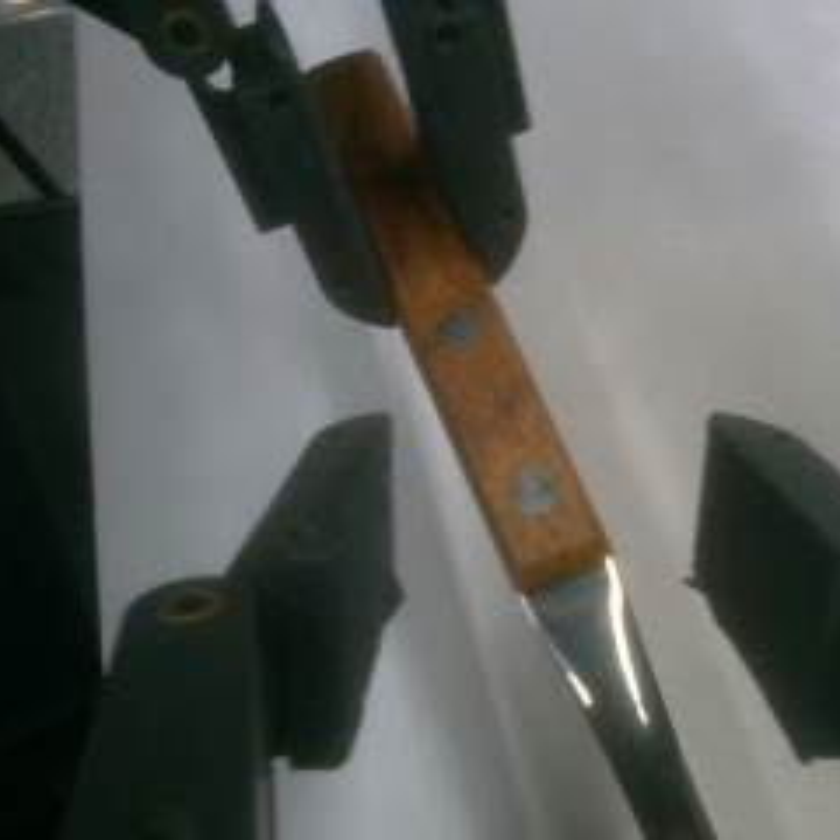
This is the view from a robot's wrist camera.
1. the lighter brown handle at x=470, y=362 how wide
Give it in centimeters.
1.4cm
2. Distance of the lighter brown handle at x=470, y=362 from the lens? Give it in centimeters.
10.3cm
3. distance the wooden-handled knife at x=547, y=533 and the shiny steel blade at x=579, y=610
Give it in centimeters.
1.1cm
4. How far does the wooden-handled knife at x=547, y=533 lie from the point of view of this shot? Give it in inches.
3.7in
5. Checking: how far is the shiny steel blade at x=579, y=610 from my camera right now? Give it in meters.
0.095m
